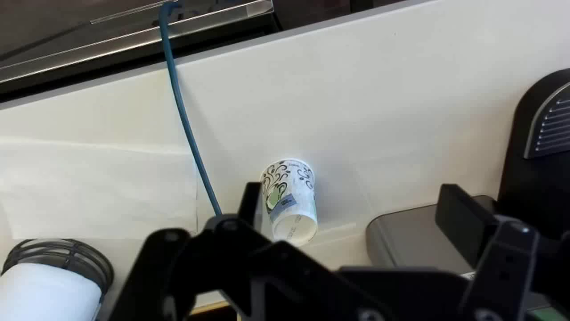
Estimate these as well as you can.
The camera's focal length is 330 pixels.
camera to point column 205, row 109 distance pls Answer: Close to 44.9 centimeters.
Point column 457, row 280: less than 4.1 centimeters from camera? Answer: No.
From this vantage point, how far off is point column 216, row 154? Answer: Close to 48.8 centimeters.
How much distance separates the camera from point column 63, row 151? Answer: About 46.2 centimeters from the camera.
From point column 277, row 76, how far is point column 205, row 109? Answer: It comes to 10.9 centimeters.
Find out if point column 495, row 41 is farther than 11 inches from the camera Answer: Yes.
